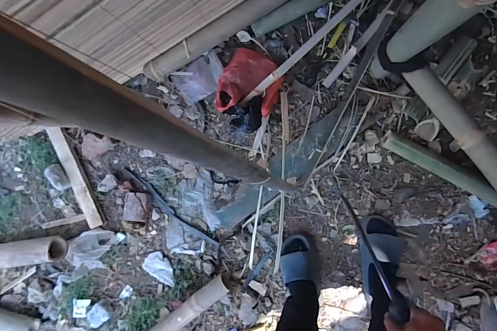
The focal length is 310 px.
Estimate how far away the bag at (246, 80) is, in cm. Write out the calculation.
Opposite edges: (261, 52), (261, 117)
Actual size ~ 21.7 cm
Size in pixels = 117 - 52 = 65 px
Depth = focal length * actual size / size in pixels = 310 * 21.7 / 65 = 103.5 cm
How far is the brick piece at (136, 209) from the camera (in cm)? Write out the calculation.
Opposite edges: (136, 192), (136, 223)
Actual size ~ 11.3 cm
Size in pixels = 223 - 192 = 31 px
Depth = focal length * actual size / size in pixels = 310 * 11.3 / 31 = 113.0 cm
